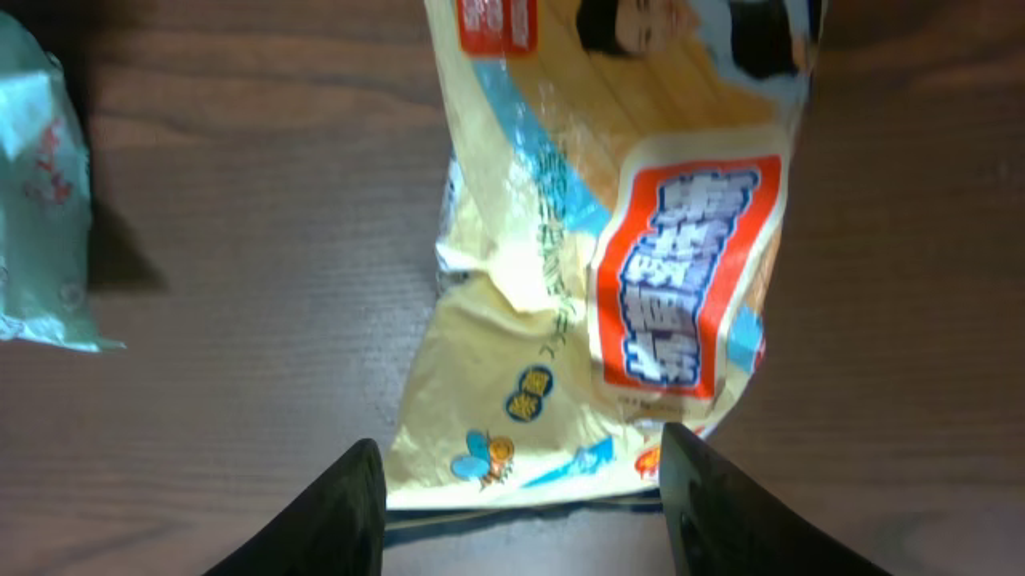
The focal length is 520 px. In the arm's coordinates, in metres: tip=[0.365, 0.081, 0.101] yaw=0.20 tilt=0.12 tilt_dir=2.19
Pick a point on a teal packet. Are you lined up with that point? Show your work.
Teal packet: pixel (44, 152)
Spot straight below the gripper: (520, 325)
Gap right in the picture ~ -0.157 m
Gap up in the picture ~ 0.051 m
Picture right, in the arm's axes = (cos(yaw), sin(yaw)) = (cos(0.20), sin(0.20)) = (0.980, 0.199)
Picture up, in the arm's axes = (-sin(yaw), cos(yaw)) = (-0.199, 0.980)
Move = gap right * picture right + gap up * picture up = -0.157 * (0.980, 0.199) + 0.051 * (-0.199, 0.980) = (-0.164, 0.019) m
New position = tip + move = (0.365, 0.081) + (-0.164, 0.019) = (0.201, 0.100) m
Length of the move = sqrt((-0.164)**2 + 0.019**2) = 0.165 m
Lined up (within 0.02 m)? 0.165 >= 0.02, so no
